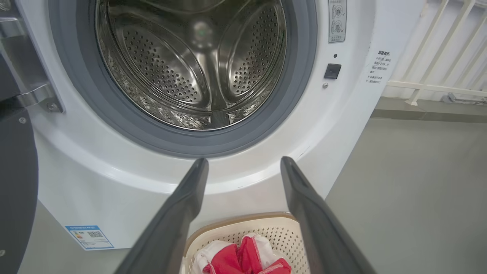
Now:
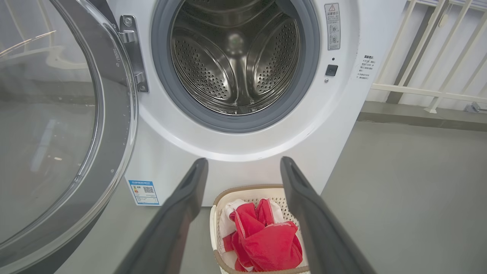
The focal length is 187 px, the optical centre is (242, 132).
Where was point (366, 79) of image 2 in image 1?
[377, 83]
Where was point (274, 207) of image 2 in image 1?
[261, 243]
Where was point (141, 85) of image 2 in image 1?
[49, 102]
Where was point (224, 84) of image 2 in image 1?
[193, 85]
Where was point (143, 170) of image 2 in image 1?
[81, 214]
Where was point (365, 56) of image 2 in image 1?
[379, 52]
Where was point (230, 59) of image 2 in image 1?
[197, 54]
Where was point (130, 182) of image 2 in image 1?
[68, 227]
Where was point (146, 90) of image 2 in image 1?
[59, 110]
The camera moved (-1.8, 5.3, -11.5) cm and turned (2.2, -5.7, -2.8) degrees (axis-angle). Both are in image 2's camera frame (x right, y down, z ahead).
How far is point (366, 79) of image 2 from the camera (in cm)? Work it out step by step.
Match in image 1: (377, 83)
Lens distortion: small
Without the rotation = (377, 83) rotated by (-2.2, 5.7, 2.8) degrees = (408, 94)
Parallax in x = 408 - 366 = 42 px
Pixels from centre = 408 - 242 = 166 px
Depth = (focal length * move right - pixels from centre * move ahead) / parallax = (187 * (-1.8) - 166 * (-11.5)) / 42 = (-336.6 - (-1909)) / 42 = 1572.4 / 42 = 37.4 cm
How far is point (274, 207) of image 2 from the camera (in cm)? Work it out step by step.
Match in image 1: (261, 243)
Lens distortion: small
Without the rotation = (261, 243) rotated by (-2.2, 5.7, 2.8) degrees = (275, 256)
Parallax in y = 256 - 207 = 49 px
Pixels from centre = 256 - 132 = 124 px
Depth = (focal length * move down - pixels from centre * move ahead) / parallax = (187 * 5.3 - 124 * (-11.5)) / 49 = (991.1 - (-1426)) / 49 = 2417.1 / 49 = 49.3 cm
